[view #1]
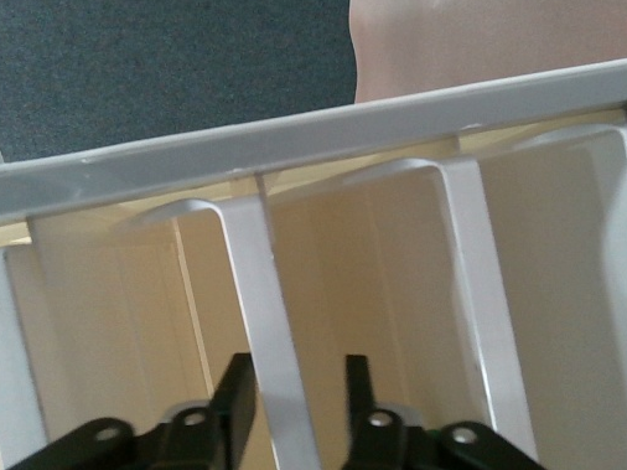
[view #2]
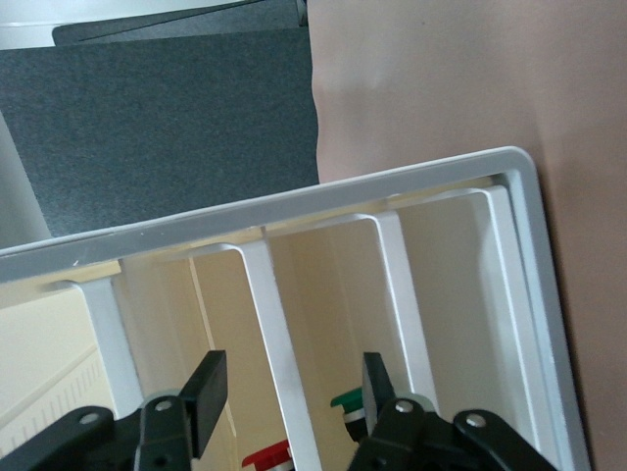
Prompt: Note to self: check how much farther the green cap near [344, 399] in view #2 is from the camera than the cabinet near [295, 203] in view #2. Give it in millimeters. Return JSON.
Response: {"value_mm": 90}

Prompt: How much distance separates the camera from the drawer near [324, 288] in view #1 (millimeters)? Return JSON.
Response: {"value_mm": 222}

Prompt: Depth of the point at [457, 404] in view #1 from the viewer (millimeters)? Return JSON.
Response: {"value_mm": 179}

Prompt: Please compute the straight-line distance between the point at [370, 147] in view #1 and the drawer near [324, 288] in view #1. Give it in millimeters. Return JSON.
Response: {"value_mm": 103}

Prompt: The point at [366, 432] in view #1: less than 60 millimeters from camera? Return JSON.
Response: {"value": false}

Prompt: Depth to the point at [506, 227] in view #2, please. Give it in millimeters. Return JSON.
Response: {"value_mm": 205}

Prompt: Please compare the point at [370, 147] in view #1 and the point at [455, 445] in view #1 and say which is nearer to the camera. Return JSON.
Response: {"value": "point at [455, 445] in view #1"}

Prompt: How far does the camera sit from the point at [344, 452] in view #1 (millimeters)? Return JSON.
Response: {"value_mm": 174}

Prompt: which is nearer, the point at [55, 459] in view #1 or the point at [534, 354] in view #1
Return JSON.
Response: {"value": "point at [55, 459] in view #1"}

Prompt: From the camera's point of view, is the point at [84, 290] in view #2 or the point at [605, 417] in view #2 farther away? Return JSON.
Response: {"value": "point at [605, 417] in view #2"}

